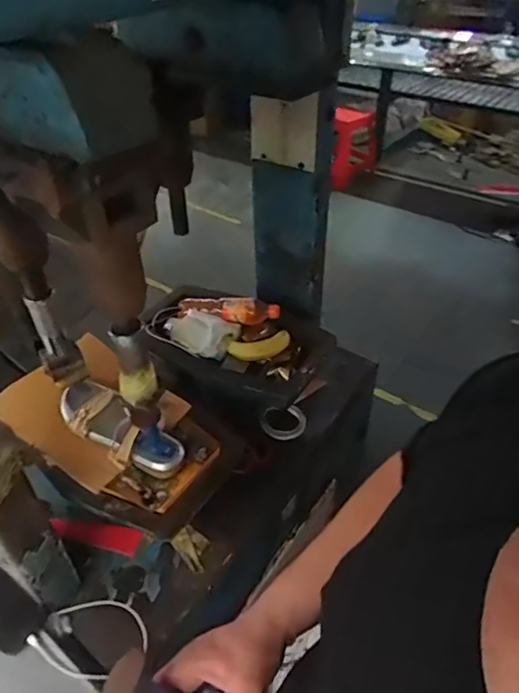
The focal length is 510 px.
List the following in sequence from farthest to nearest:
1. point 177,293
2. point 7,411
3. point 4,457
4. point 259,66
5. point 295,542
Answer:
point 177,293 → point 295,542 → point 7,411 → point 259,66 → point 4,457

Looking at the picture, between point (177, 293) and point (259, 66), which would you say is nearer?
point (259, 66)

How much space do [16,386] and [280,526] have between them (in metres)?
0.583

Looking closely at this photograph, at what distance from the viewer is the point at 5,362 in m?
2.074

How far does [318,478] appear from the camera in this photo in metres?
1.138

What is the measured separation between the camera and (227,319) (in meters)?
1.128

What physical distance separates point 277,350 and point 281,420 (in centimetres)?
15.1

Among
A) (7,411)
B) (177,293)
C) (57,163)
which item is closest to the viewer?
(57,163)

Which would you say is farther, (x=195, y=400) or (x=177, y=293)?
(x=177, y=293)

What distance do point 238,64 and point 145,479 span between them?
640mm

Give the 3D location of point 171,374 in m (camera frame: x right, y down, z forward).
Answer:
(-0.187, 0.059, 1.080)

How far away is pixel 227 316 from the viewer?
113.0cm

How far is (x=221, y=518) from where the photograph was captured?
92.1 centimetres

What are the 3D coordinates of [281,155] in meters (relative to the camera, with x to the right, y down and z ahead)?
(0.043, -0.370, 0.985)

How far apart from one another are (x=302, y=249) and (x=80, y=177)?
70.9 cm

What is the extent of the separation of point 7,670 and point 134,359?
48.2 centimetres

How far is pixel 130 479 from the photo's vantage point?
810 millimetres

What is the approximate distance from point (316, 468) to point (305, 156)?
2.152 ft

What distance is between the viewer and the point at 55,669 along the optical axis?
2.382ft

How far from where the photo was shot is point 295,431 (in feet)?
3.590

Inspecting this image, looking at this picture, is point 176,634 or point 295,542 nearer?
point 176,634

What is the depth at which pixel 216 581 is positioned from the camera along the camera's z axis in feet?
2.842

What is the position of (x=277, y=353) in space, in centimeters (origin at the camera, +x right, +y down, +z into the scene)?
(3.7, 1.4, 106.6)
